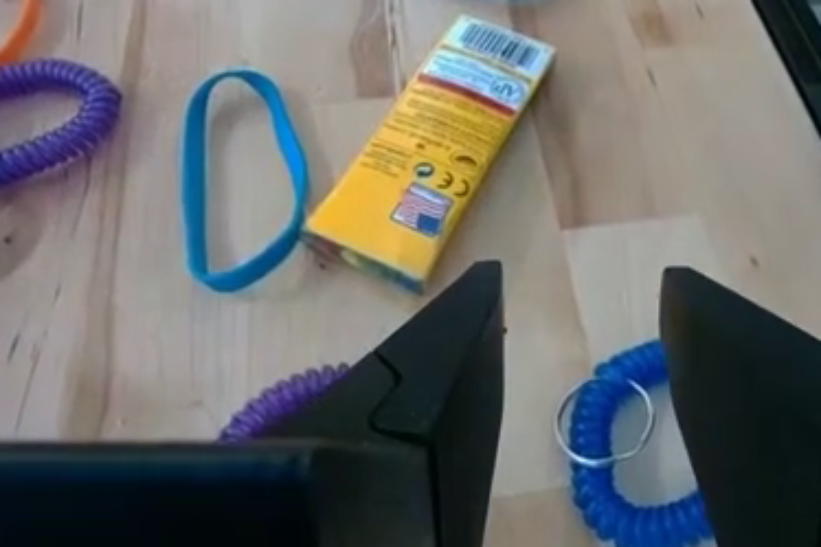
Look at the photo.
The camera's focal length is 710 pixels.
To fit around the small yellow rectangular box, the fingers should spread 0.035 m.
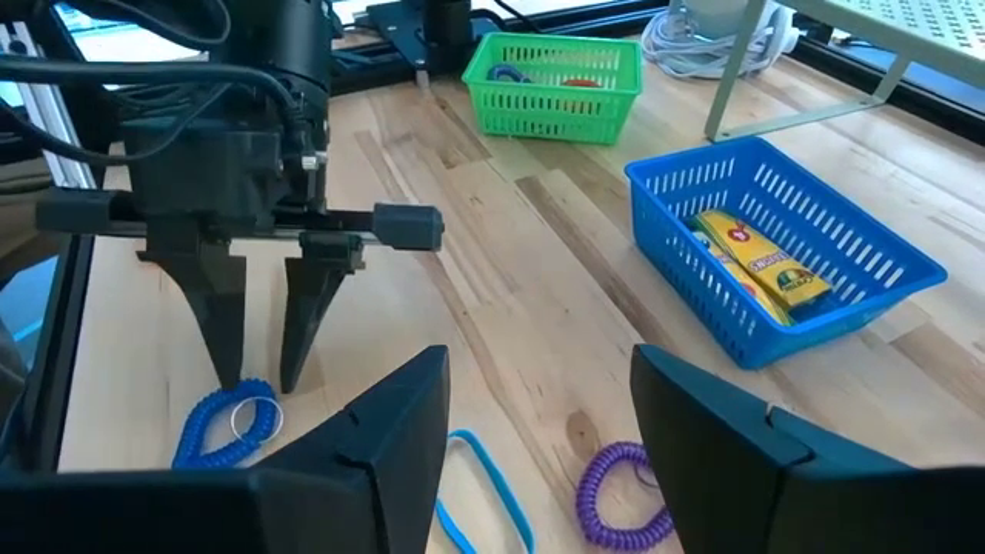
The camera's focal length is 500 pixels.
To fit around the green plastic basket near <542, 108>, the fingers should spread 0.147 m.
